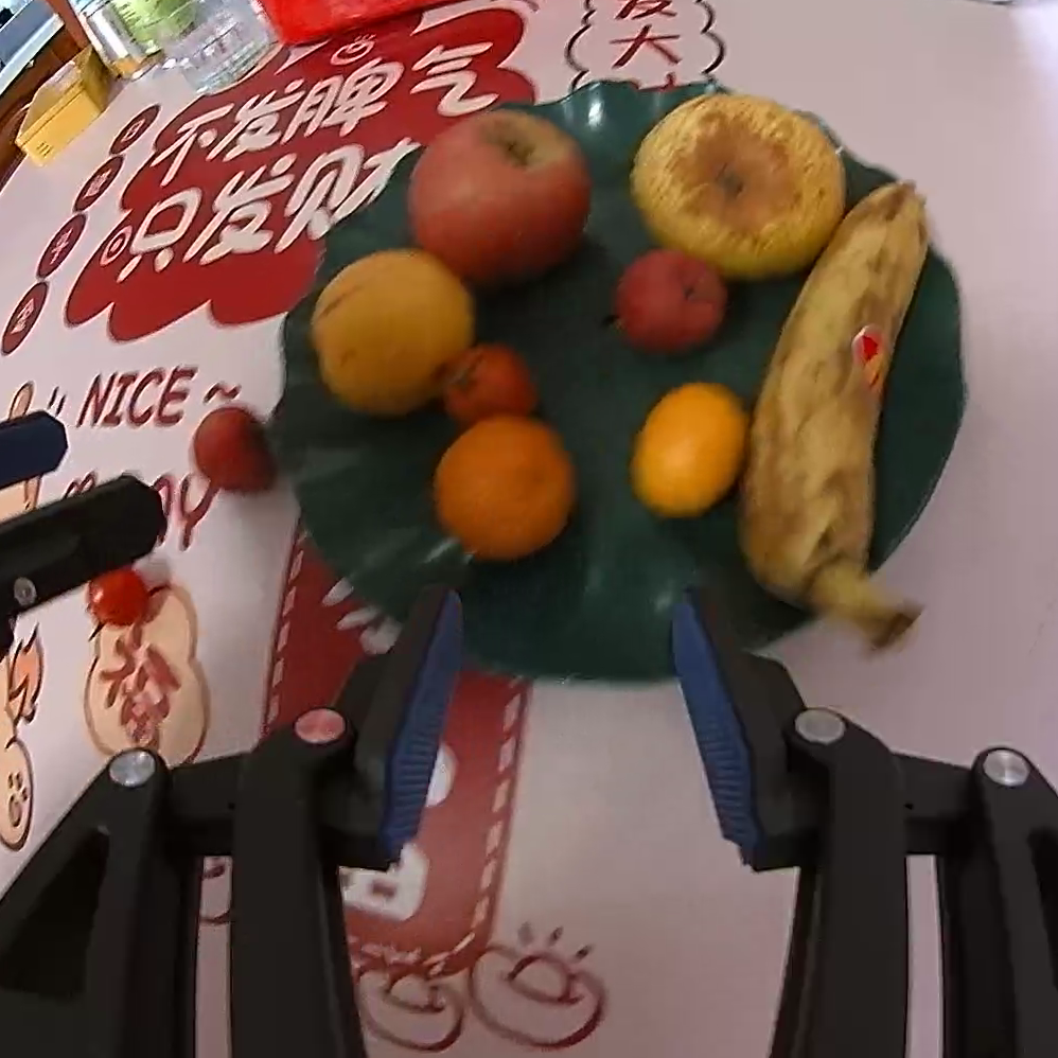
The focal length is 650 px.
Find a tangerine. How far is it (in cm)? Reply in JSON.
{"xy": [505, 489], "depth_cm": 17.1}
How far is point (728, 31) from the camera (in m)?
0.305
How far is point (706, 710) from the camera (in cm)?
9.3
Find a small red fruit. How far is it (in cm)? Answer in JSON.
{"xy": [671, 301], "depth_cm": 18.8}
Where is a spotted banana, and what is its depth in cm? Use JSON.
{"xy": [830, 394], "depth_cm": 16.0}
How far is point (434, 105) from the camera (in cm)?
32.1
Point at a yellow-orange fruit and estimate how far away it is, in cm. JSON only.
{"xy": [395, 331], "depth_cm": 19.0}
